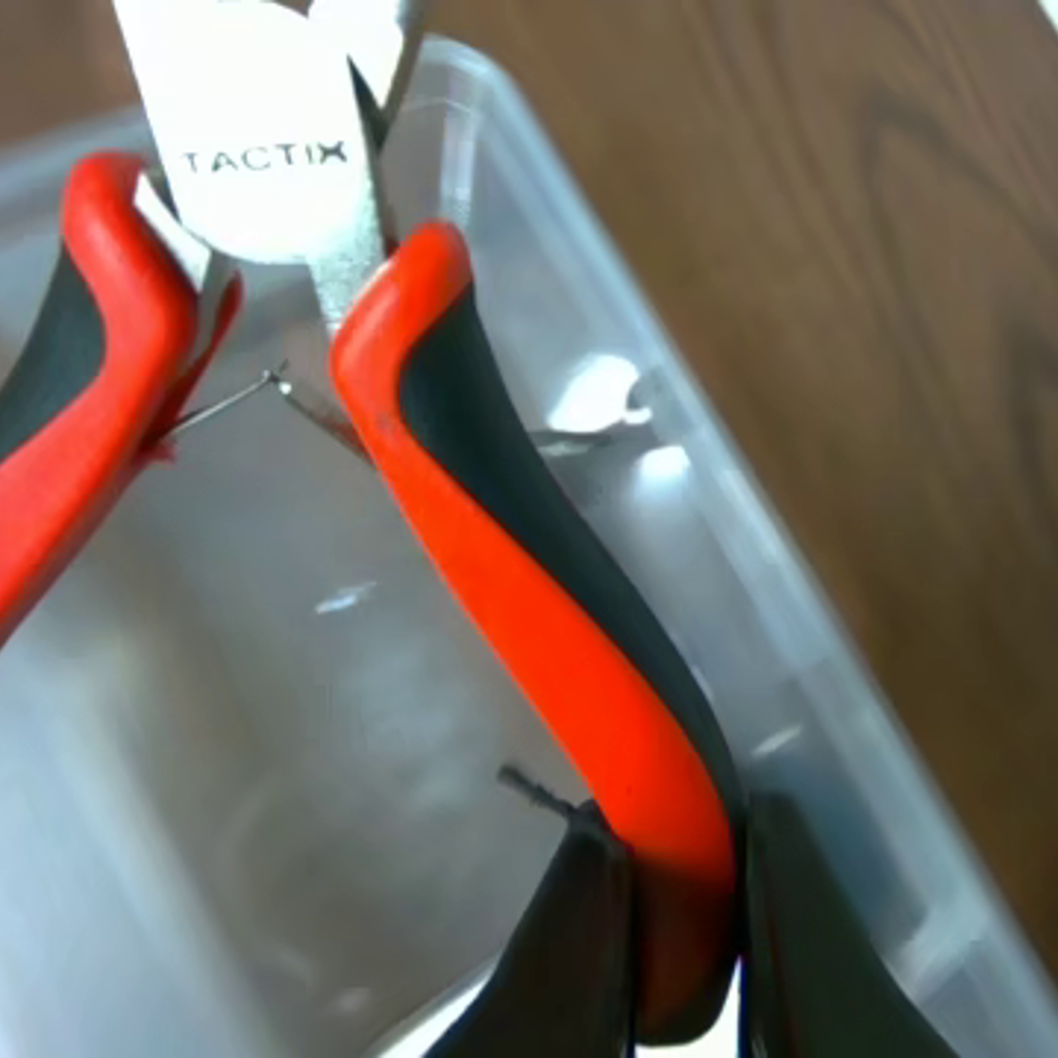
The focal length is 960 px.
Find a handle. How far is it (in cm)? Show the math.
Pixel: (553, 603)
Opposite edges: (389, 261), (725, 981)
Apparent span = √((725 - 389)² + (981 - 261)²) = 795 px
True span ≈ 6.5 cm
Depth = focal length · true span / apparent span = 960 · 6.5 / 795 = 7.8 cm
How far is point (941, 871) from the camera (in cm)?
31.8
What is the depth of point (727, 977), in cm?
8.3
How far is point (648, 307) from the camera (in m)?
0.333
